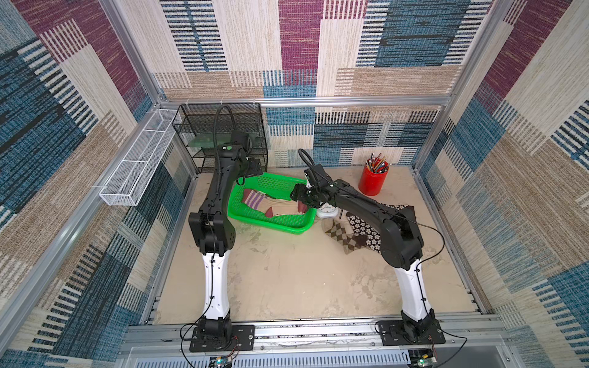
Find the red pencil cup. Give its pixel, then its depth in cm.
(372, 178), 103.6 cm
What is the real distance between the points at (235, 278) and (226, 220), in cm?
38.2
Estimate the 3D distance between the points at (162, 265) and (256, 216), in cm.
42.7
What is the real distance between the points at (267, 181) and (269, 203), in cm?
11.6
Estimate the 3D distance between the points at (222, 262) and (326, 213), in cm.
52.0
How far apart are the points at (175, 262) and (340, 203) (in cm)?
70.7
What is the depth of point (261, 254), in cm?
93.1
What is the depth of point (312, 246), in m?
0.94
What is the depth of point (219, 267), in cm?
62.9
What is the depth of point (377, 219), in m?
0.58
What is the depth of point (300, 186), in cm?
85.6
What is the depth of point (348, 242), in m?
0.95
